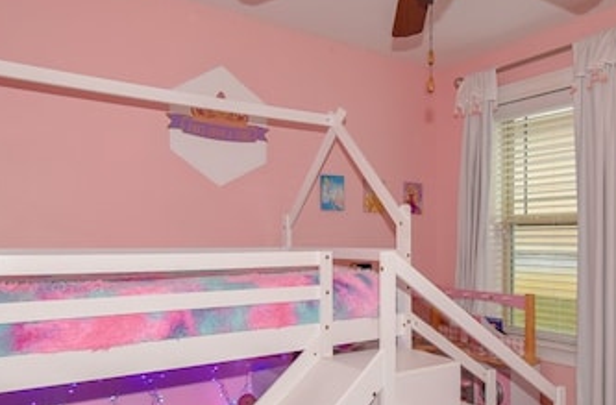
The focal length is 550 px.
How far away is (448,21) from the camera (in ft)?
11.3

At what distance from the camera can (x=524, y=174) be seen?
11.9 feet

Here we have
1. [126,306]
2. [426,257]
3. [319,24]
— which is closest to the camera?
[126,306]

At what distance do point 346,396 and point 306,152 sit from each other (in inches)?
85.1

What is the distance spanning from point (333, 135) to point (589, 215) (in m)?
1.55

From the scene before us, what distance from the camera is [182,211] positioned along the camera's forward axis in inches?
128

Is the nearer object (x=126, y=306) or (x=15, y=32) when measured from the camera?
(x=126, y=306)

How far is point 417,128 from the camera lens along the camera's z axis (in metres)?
4.24

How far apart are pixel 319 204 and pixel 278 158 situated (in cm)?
41

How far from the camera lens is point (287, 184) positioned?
358 cm

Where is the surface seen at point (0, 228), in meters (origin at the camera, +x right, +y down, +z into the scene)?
(-1.43, 0.14, 2.83)

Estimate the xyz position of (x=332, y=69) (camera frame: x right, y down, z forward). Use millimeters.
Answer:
(185, -884, 3838)

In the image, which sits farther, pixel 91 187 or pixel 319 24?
pixel 319 24

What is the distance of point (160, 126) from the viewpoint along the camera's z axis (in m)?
3.23

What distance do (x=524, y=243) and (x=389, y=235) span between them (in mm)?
949

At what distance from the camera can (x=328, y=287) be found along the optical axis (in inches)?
73.7

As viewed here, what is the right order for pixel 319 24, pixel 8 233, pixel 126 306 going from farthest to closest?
pixel 319 24 → pixel 8 233 → pixel 126 306

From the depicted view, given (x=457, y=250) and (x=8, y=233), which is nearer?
(x=8, y=233)

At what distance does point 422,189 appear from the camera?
4.23 metres

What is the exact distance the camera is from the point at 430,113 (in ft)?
14.1

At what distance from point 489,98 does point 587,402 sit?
2.05 meters

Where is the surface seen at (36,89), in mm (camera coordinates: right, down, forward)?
(-1294, -531, 2947)

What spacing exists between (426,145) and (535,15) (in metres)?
1.28
